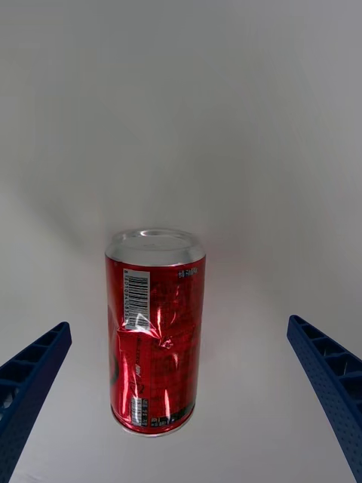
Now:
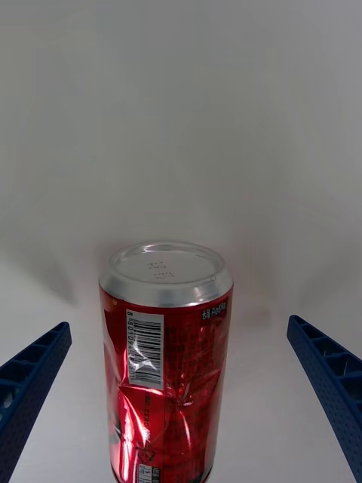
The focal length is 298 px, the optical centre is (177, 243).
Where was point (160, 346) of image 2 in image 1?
[147, 297]
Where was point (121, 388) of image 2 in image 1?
[119, 333]
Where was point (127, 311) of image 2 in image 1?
[124, 270]
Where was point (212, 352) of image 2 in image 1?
[187, 306]
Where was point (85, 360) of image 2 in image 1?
[91, 328]
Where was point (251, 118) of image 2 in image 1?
[221, 132]
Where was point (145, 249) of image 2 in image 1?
[141, 233]
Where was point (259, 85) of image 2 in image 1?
[226, 108]
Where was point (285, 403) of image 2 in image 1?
[256, 366]
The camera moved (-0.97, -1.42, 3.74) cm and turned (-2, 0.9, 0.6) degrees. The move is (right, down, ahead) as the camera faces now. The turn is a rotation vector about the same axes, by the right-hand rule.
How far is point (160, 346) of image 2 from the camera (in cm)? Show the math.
Match in image 1: (147, 297)
Lens distortion: small
Without the rotation = (147, 297) rotated by (2, -0.9, -0.6) degrees = (143, 287)
Shift in y = 287 - 346 = -59 px
Pixels from centre = 287 - 243 = 44 px
Depth = (focal length * move down - pixels from centre * move ahead) / shift = (298 * (-1.42) - 44 * 3.74) / (-59) = (-423.16 - 164.56) / (-59) = -587.72 / (-59) = 10.0 cm
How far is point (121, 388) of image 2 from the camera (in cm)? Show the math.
Match in image 1: (119, 333)
Lens distortion: small
Without the rotation = (119, 333) rotated by (2, -0.9, -0.6) degrees = (116, 323)
Shift in y = 323 - 388 = -65 px
Pixels from centre = 323 - 243 = 80 px
Depth = (focal length * move down - pixels from centre * move ahead) / shift = (298 * (-1.42) - 80 * 3.74) / (-65) = (-423.16 - 299.2) / (-65) = -722.36 / (-65) = 11.1 cm
